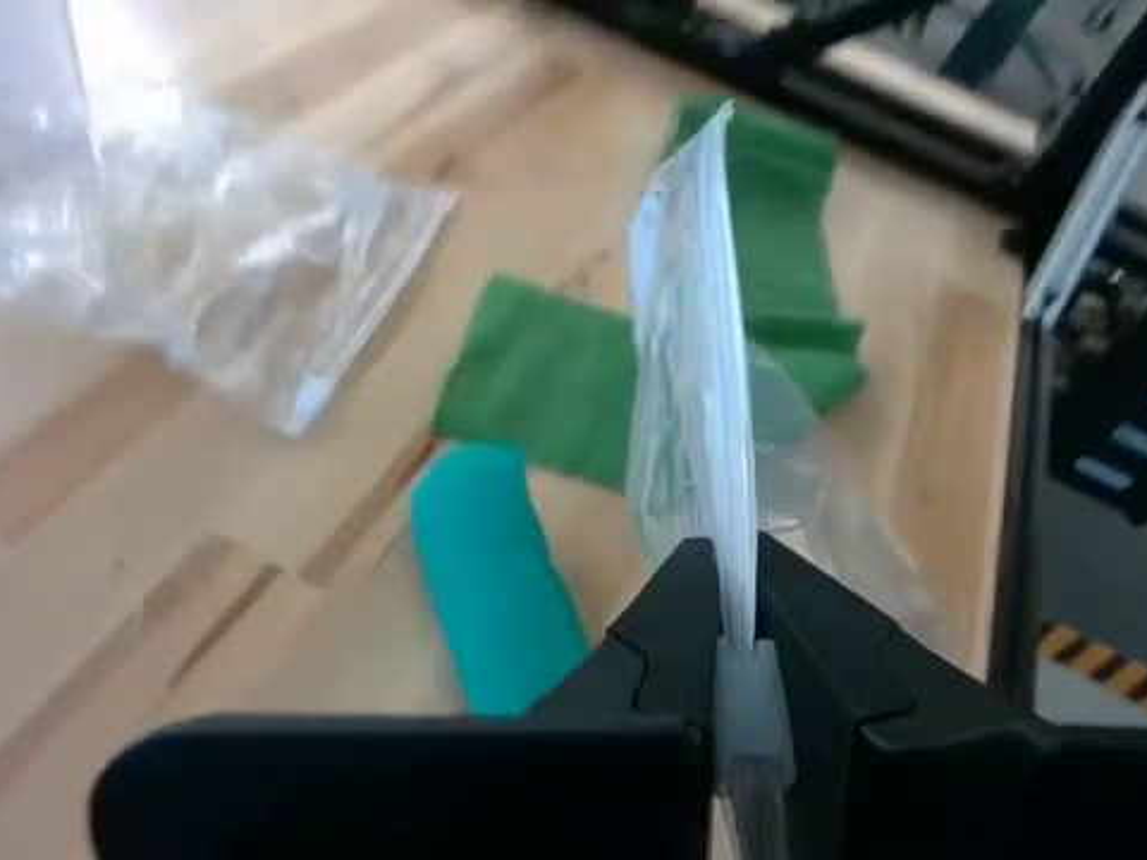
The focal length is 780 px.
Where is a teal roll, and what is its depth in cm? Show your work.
Pixel: (505, 607)
Edges: (431, 600), (550, 558)
Size in pixels = √((550 − 431)² + (600 − 558)²) = 126 px
True size ≈ 4.0 cm
Distance from the camera = focal length × true size / size in pixels = 780 × 4.0 / 126 = 24.8 cm
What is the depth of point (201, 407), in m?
0.283
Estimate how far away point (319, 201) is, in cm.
35.8
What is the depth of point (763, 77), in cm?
53.3
